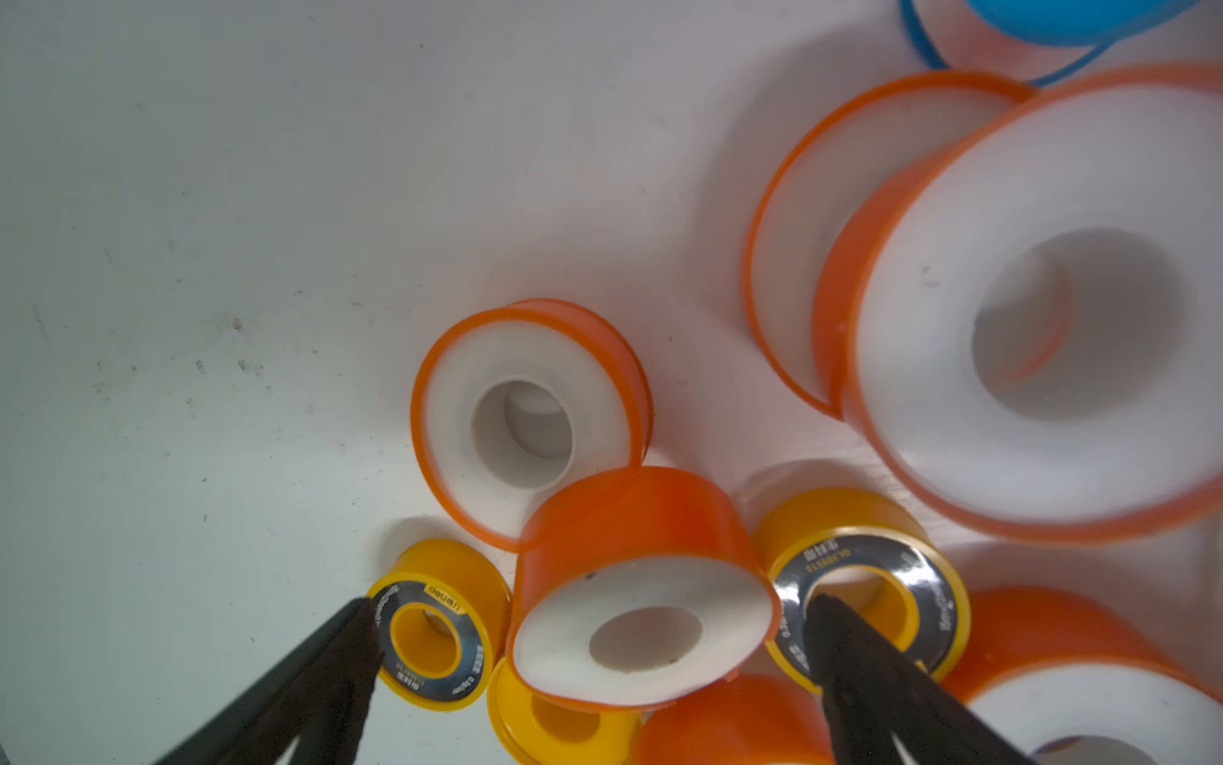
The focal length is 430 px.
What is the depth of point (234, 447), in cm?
17.9
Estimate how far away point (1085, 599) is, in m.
0.121
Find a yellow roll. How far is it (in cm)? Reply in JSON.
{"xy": [443, 593], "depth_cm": 14.9}
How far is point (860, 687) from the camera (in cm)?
7.7
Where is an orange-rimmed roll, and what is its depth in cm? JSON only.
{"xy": [532, 407], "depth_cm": 14.7}
